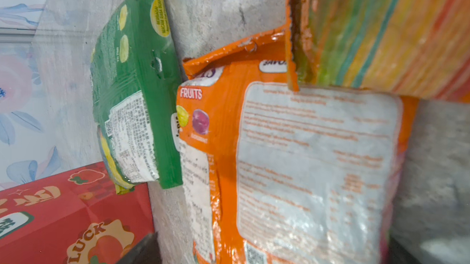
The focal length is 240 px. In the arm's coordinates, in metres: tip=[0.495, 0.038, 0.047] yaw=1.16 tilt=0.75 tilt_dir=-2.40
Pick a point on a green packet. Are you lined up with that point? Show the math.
Green packet: at (136, 90)
Spot straight below the gripper: (265, 248)
Offset right in the image ≈ -0.115 m
Offset up in the image ≈ 0.050 m
Image right, in the arm's axes = (cos(yaw), sin(yaw)) = (cos(1.16), sin(1.16)) = (0.399, 0.917)
Image up, in the arm's axes = (-sin(yaw), cos(yaw)) = (-0.917, 0.399)
Move = offset right × image right + offset up × image up = -0.115 × (0.399, 0.917) + 0.050 × (-0.917, 0.399) = (-0.092, -0.086) m
Target = tip + move = (0.495, 0.038) + (-0.092, -0.086) = (0.403, -0.048) m
Length of the move = √((-0.092)² + (-0.086)²) = 0.126 m
Lined up (within 0.02 m)? 0.126 ≥ 0.02, so no
